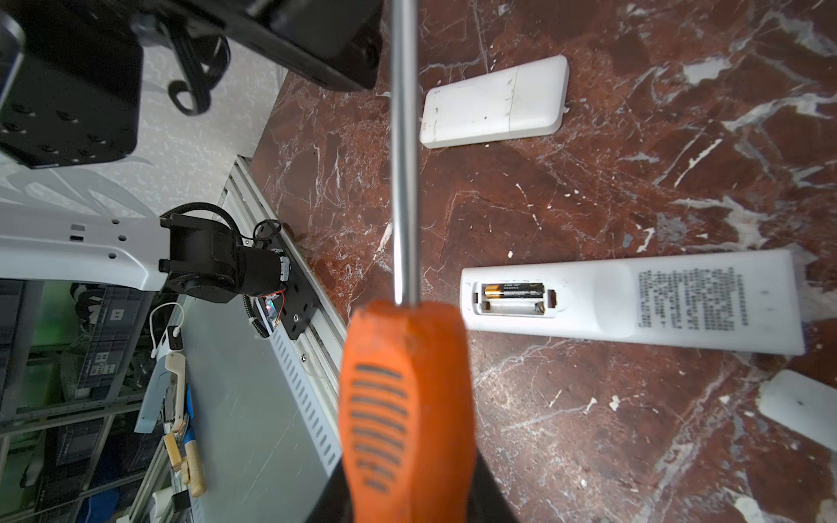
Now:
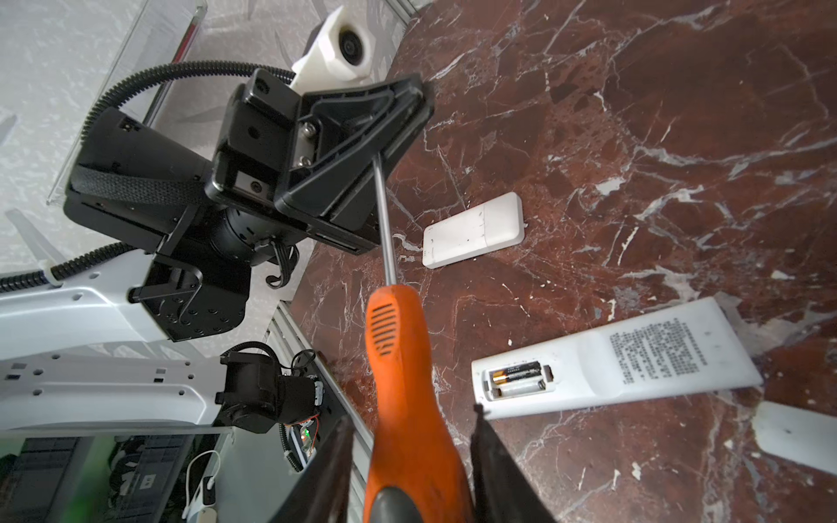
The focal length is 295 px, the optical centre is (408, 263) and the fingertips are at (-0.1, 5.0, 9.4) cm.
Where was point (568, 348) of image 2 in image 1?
[583, 275]
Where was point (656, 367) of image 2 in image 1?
[684, 316]
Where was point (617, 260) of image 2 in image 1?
[675, 180]
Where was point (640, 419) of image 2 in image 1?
[636, 359]
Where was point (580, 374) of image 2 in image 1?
[589, 306]
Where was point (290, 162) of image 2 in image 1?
out of view
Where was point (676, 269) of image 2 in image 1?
[750, 205]
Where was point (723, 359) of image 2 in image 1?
[770, 324]
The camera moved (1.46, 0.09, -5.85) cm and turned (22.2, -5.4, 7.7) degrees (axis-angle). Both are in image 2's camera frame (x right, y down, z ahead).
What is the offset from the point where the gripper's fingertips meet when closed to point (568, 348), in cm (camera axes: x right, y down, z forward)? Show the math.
Same point in image 1: (583, 275)
Lens distortion: small
Without the rotation = (583, 275) rotated by (-22.2, 5.4, -7.7) degrees = (649, 372)
Parallax in x = 649 - 568 = 81 px
Pixels from centre = 649 - 408 = 241 px
Depth = (focal length * move right - pixels from centre * move ahead) / parallax = (295 * 1.46 - 241 * (-5.85)) / 81 = (430.7 - (-1409.85)) / 81 = 1840.55 / 81 = 22.7 cm
Right of the camera ~ 12.3 cm
Down from the camera ~ 6.1 cm
From the fingertips = (right, down, depth) - fingertips = (12.3, 6.1, 22.7) - (-0.1, 5.0, 9.4) = (12.4, 1.1, 13.3) cm
Between the fingers? no
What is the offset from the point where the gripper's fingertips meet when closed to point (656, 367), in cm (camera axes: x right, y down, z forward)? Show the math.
Same point in image 1: (684, 316)
Lens distortion: small
Without the rotation = (684, 316) rotated by (-22.2, 5.4, -7.7) degrees = (803, 411)
Parallax in x = 803 - 656 = 147 px
Pixels from centre = 803 - 408 = 395 px
Depth = (focal length * move right - pixels from centre * move ahead) / parallax = (295 * 1.46 - 395 * (-5.85)) / 147 = (430.7 - (-2310.75)) / 147 = 2741.45 / 147 = 18.6 cm
Right of the camera ~ 15.7 cm
Down from the camera ~ 6.1 cm
From the fingertips = (right, down, depth) - fingertips = (15.7, 6.1, 18.6) - (-0.1, 5.0, 9.4) = (15.8, 1.1, 9.2) cm
Between the fingers? no
